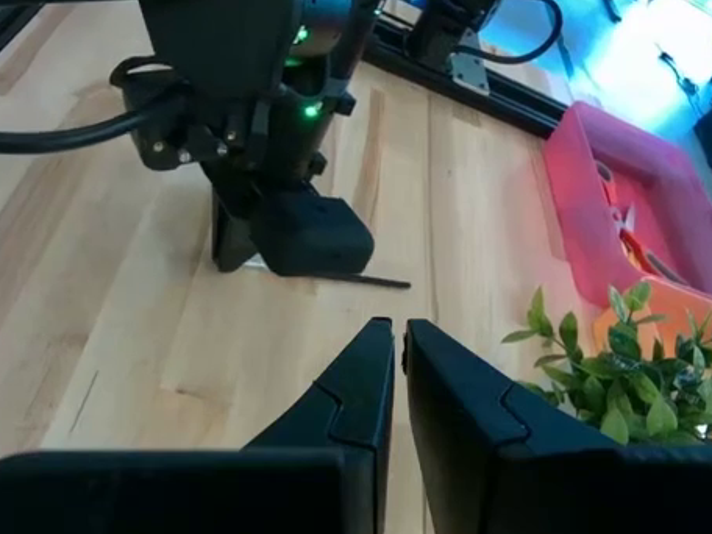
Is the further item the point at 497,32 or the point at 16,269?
the point at 497,32

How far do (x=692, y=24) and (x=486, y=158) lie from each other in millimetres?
4642

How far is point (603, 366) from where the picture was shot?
0.301 meters

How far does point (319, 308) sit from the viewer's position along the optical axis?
1.227ft

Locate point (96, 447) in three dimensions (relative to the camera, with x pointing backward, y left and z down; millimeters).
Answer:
(-269, 137, 95)

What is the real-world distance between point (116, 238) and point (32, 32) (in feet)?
0.687

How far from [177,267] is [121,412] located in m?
0.102

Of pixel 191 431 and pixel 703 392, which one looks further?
pixel 191 431

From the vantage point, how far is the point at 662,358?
1.053 feet

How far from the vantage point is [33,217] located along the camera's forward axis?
32.4 centimetres

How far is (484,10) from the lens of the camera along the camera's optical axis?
0.531 metres

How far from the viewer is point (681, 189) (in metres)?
0.646

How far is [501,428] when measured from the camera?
62 mm

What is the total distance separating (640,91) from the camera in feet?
11.188

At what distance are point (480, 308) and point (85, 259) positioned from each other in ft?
1.002

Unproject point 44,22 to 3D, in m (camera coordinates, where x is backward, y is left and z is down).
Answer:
(-0.418, 0.258, -0.202)

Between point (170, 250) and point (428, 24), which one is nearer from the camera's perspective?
point (170, 250)

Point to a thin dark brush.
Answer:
(361, 280)
